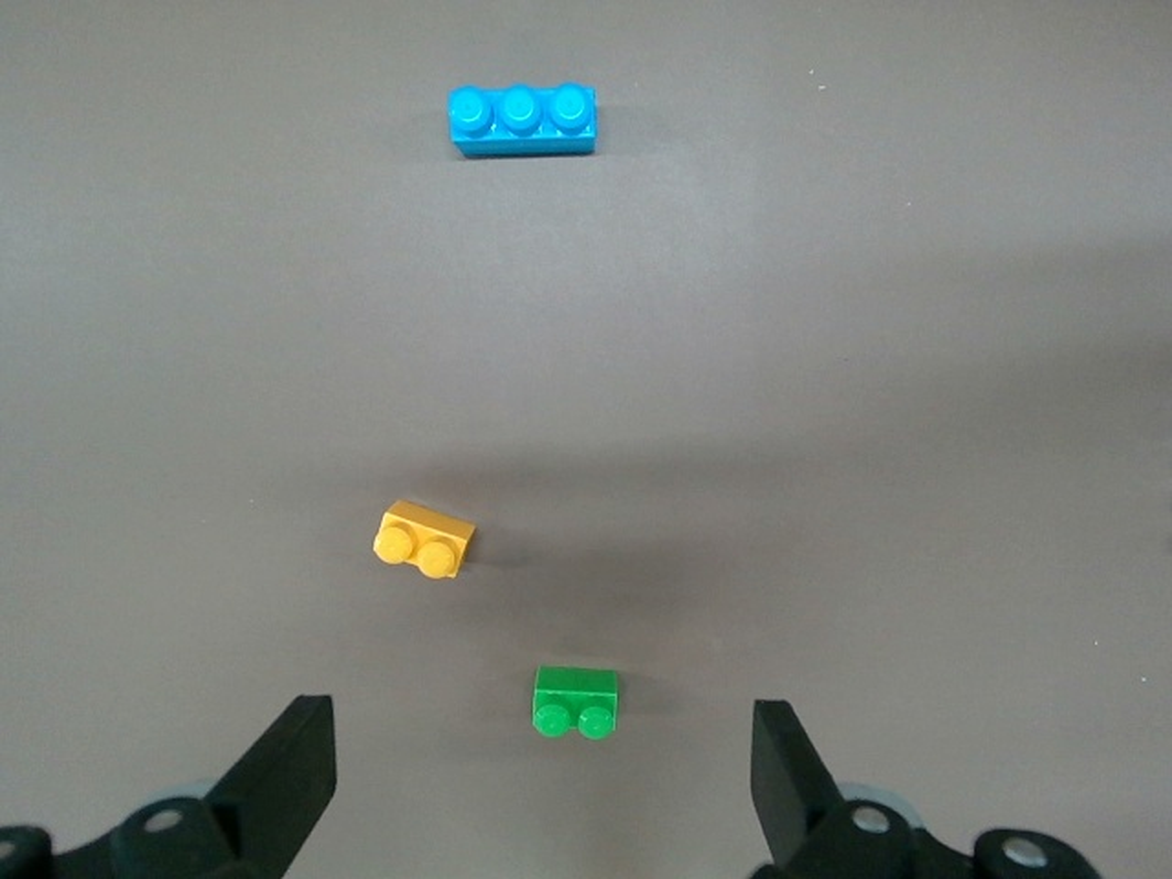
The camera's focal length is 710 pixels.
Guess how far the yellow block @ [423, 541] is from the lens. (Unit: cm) Maybe 50.1 cm.
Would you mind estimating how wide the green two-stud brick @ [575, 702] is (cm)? 6.3 cm
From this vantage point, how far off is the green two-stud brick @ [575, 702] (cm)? It's 52.7 cm away.
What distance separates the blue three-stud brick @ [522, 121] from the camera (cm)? Approximately 44.7 cm.
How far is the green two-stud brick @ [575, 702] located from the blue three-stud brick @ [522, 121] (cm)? About 40.5 cm.
